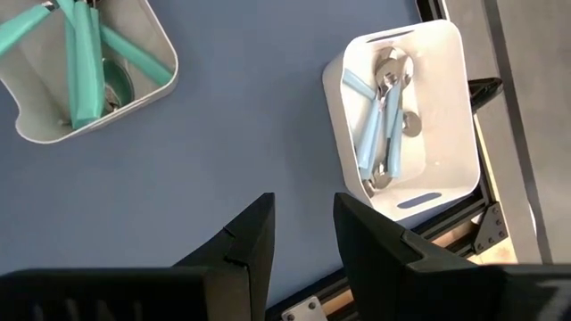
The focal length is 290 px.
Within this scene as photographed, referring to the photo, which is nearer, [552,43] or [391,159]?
[391,159]

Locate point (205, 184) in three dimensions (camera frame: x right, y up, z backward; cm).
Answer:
(-9.2, -2.8, -34.2)

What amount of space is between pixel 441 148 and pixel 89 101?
1.290 ft

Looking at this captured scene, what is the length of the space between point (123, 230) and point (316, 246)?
0.233m

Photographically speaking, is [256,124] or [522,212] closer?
[256,124]

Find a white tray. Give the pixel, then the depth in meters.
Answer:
[446,80], 0.335 meters

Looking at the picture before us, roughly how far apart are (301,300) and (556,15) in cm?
194.7

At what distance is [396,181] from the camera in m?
0.391

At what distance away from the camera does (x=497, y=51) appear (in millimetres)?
1390

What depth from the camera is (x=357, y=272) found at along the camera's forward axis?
0.083 metres

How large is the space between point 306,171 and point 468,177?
19.1 cm

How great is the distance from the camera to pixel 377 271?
6.9cm

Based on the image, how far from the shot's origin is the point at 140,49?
11.60 inches

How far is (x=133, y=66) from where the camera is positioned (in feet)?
0.995

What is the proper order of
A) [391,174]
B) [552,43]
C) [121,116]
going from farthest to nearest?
[552,43], [391,174], [121,116]

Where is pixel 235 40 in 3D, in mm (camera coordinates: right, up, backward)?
(-55, 138, -333)

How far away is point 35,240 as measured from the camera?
30.7 centimetres

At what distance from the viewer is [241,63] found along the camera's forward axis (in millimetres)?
337
